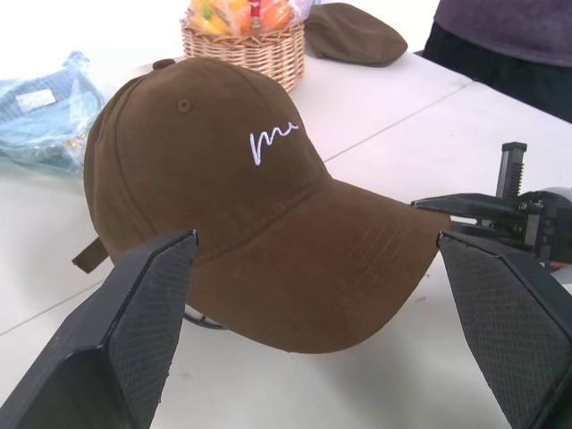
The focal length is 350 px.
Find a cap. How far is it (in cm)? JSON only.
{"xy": [308, 259], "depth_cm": 18.4}
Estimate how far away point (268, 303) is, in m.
0.177
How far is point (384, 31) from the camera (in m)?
0.719
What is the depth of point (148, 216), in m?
0.189
